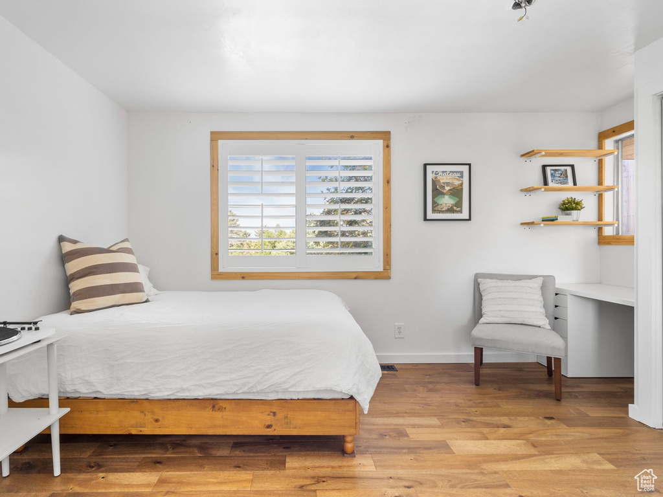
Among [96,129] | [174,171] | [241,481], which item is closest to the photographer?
[241,481]

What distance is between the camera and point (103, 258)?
8.54ft

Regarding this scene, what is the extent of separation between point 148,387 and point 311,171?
7.58 ft

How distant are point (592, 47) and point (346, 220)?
2186 millimetres

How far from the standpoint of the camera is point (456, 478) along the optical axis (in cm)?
189

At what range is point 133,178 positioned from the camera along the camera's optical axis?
3.66 meters

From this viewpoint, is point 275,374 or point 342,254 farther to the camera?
point 342,254

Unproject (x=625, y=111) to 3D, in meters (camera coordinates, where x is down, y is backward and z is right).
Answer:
(-1.20, -3.44, 2.58)

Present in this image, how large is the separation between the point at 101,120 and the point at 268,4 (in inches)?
77.6

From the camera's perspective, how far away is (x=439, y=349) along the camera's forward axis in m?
3.75

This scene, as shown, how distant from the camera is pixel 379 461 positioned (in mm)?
2041

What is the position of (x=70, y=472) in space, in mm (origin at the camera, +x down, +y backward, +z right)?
(1106, -1937, -1291)

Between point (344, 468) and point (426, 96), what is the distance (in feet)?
9.32

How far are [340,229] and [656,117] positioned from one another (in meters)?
2.39

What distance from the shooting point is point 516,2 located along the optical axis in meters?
1.91

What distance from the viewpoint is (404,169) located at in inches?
147

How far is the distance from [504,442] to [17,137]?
330 cm

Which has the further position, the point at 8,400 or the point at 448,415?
the point at 448,415

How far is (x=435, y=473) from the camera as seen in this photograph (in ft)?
6.33

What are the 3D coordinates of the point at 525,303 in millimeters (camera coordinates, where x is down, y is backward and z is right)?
(466, -3295, 1631)

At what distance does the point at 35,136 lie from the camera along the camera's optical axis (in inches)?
95.3

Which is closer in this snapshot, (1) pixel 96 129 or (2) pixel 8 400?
(2) pixel 8 400

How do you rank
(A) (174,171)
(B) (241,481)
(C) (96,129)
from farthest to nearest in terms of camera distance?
(A) (174,171) > (C) (96,129) > (B) (241,481)
